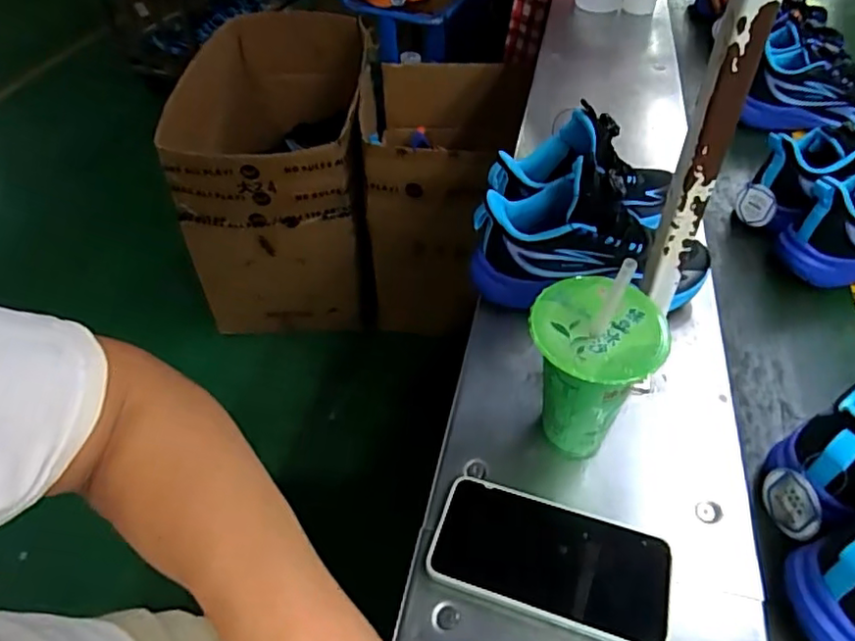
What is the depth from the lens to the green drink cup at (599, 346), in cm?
46.1
